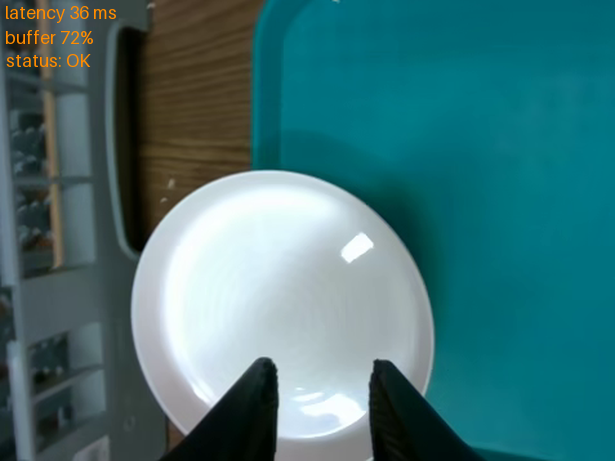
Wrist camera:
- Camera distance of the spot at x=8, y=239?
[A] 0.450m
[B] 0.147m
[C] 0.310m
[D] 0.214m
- D
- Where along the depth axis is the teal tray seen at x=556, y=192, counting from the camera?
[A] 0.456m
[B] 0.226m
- B
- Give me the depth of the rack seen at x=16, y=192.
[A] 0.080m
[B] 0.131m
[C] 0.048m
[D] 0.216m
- D
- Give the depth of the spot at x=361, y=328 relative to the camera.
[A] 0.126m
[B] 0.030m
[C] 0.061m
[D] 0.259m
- D
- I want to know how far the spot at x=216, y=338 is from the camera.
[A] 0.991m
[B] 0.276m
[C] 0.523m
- B
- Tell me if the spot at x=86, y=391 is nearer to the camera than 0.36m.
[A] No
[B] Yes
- B
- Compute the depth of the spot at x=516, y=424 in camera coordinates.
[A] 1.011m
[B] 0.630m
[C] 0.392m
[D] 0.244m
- D
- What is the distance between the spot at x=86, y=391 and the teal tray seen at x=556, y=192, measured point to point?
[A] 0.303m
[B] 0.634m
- A
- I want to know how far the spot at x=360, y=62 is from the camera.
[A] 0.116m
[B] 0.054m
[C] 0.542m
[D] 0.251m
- D
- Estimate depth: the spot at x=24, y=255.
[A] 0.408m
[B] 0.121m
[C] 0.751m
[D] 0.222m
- D
